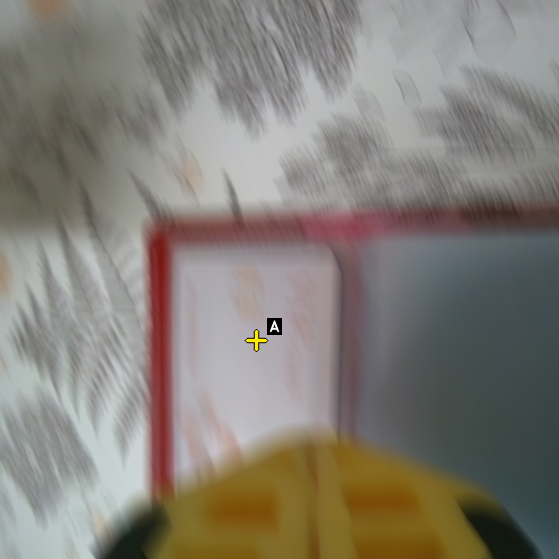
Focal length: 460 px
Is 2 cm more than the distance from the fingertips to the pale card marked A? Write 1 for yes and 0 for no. 0
